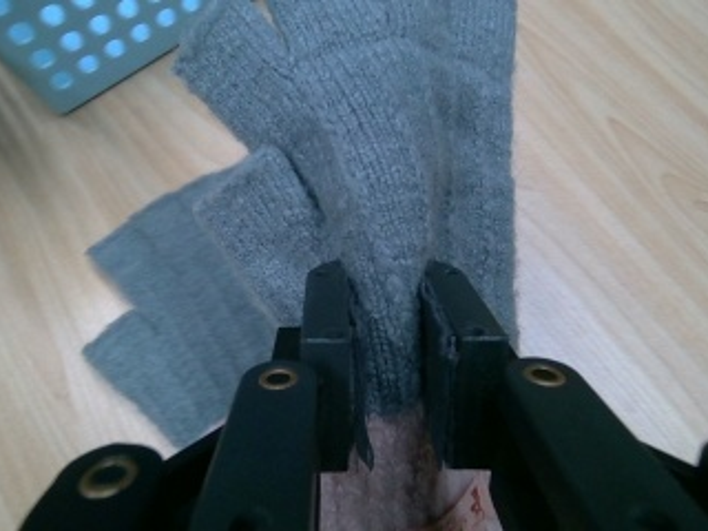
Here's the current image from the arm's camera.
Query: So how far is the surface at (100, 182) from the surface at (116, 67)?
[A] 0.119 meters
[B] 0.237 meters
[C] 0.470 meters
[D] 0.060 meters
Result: D
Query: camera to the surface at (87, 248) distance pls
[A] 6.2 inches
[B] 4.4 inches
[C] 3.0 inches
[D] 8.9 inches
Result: D
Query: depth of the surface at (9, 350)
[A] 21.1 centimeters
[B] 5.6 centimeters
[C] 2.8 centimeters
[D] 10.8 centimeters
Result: A
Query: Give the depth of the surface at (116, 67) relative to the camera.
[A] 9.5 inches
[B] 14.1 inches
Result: A
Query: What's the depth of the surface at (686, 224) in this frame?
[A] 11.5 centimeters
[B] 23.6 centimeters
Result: B
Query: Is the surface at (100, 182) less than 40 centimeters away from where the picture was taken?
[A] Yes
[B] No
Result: A
